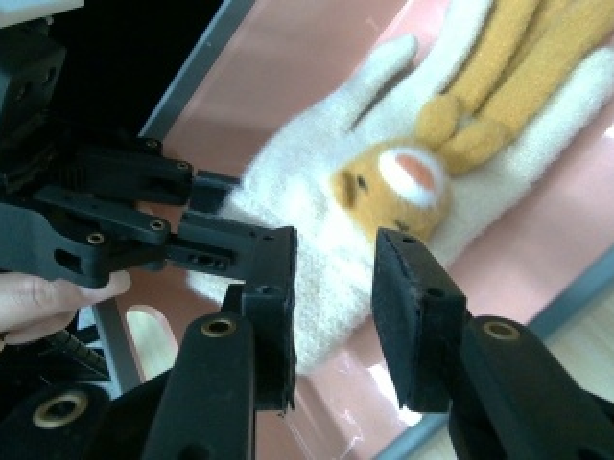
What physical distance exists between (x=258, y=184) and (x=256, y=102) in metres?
0.084

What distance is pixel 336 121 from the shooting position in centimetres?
19.0

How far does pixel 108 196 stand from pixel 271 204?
0.081 m

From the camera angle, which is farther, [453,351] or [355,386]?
[355,386]

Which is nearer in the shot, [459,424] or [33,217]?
[459,424]

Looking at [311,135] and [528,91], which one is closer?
[528,91]

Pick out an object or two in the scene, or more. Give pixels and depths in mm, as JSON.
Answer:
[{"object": "glove", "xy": [344, 219], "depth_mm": 163}]

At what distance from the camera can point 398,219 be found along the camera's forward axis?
151 mm

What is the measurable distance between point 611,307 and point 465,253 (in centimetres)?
5.6

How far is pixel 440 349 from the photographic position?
2.93 inches

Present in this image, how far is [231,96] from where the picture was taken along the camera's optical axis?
22.8 cm

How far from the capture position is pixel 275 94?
24.3 cm

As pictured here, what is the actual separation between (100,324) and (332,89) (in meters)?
0.190

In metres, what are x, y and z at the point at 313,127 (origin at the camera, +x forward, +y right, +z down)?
(0.188, 0.003, -0.046)

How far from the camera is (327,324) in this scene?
0.179 metres

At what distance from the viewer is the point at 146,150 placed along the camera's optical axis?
0.197 meters

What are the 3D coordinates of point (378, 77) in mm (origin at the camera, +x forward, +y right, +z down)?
(196, 34, -71)

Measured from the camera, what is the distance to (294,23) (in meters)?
0.219
